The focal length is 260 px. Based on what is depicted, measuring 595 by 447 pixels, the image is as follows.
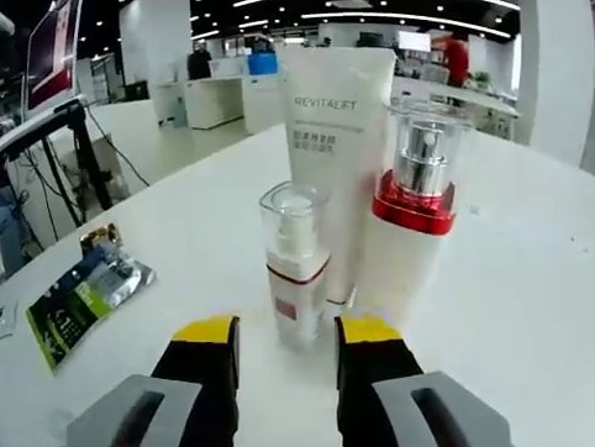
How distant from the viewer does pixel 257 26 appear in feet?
13.384

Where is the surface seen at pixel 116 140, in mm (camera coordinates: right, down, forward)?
(-1220, -543, 1391)

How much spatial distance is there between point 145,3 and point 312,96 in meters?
4.745

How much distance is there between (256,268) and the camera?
24.5cm

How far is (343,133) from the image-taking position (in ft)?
0.366

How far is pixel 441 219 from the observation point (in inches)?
3.67

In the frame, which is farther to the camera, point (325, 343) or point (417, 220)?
point (325, 343)

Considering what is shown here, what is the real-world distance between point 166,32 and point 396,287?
4730mm

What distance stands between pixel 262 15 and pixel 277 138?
524.5cm

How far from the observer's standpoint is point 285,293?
13.9 cm

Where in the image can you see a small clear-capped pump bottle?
[295, 264]

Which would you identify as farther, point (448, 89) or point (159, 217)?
point (448, 89)

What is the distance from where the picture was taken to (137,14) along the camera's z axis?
99.44 inches

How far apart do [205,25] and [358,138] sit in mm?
5538

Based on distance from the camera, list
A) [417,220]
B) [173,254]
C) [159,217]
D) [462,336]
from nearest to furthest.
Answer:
[417,220] → [462,336] → [173,254] → [159,217]

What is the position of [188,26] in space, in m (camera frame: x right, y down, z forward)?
(-1.820, -3.290, 3.183)

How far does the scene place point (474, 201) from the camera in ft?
1.085

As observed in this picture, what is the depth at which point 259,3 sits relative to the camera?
149.03 inches
